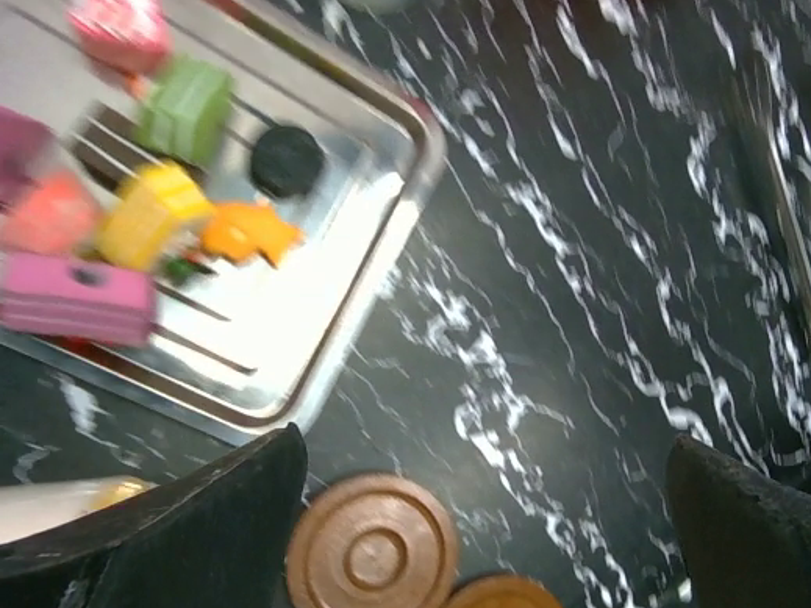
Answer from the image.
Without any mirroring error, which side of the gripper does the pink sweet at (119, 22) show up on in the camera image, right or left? left
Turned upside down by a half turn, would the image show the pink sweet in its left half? no
